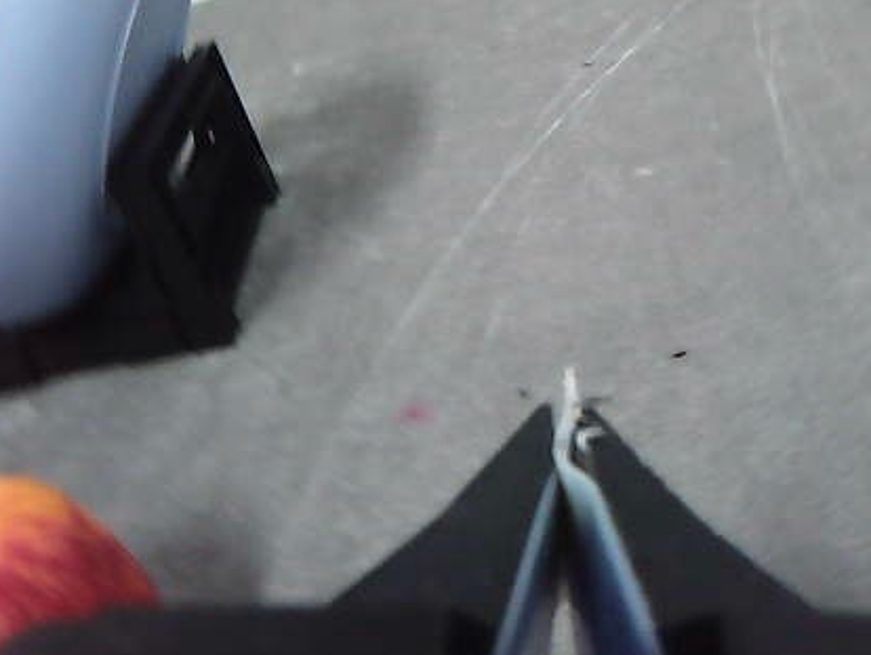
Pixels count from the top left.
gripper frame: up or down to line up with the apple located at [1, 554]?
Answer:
down
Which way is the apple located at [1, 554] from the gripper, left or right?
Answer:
left
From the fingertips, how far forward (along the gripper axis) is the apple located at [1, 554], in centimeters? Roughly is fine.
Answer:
around 6 centimeters
